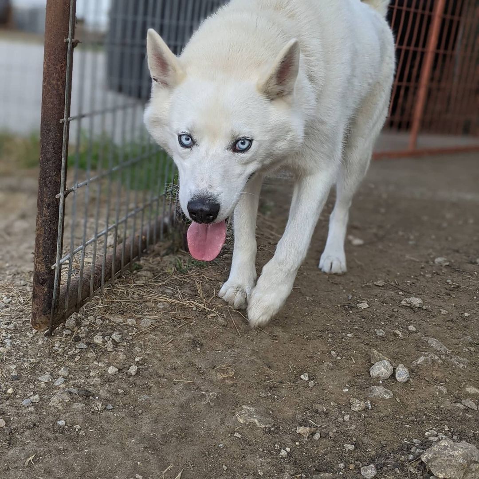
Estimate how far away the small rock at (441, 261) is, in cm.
348.2
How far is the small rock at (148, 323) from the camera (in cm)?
261.1
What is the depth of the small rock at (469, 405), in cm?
222.7
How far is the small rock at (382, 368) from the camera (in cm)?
237.3
